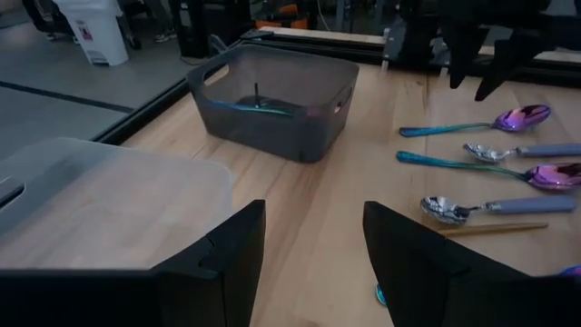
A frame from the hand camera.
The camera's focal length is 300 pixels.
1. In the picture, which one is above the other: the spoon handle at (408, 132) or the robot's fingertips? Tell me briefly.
In the picture, the spoon handle at (408, 132) is above the robot's fingertips.
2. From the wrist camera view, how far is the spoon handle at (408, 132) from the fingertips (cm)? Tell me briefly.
About 33.0 centimetres from the spoon handle at (408, 132).
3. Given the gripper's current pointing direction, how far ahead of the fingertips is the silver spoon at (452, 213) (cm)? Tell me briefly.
Something like 15.0 centimetres.
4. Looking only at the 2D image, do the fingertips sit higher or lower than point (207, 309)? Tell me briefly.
In the 2D image, the fingertips appear higher than point (207, 309).
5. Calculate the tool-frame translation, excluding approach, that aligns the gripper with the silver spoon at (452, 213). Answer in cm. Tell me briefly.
Move 14.1 centimetres to the right and 8.2 centimetres down.
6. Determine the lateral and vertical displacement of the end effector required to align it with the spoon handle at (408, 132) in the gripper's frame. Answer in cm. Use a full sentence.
Move the gripper 14.7 centimetres to the right and 3.7 centimetres down.
